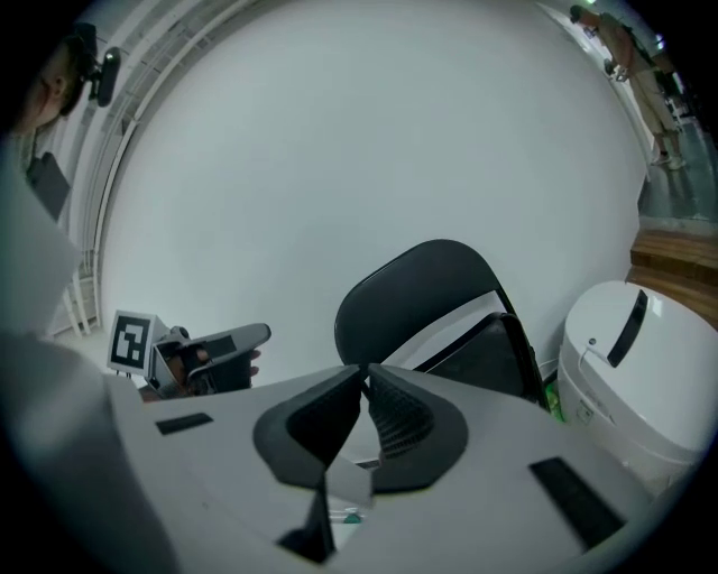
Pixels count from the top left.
the depth at the chair near <432, 297>?
(A) 20.9 centimeters
(B) 39.7 centimeters

B

Estimate how far from the lens the spot at pixel <379, 192> is.
(A) 40.4 centimeters
(B) 79.5 centimeters
(C) 156.4 centimeters
(D) 308.0 centimeters

A

Estimate how far from the lens the spot at pixel <267, 194> is.
(A) 41.8 centimeters
(B) 63.0 centimeters

A

How far away does the spot at pixel <342, 157> sit from the point where this was shot?
(A) 39.1 centimeters
(B) 21.6 centimeters

A

Calculate the distance from the spot at pixel <267, 194> to the chair near <432, 297>.
(A) 52.9 centimeters
(B) 97.0 centimeters

A

Find the depth of the spot at pixel <461, 272>.
(A) 54.0 centimeters
(B) 38.6 centimeters

B

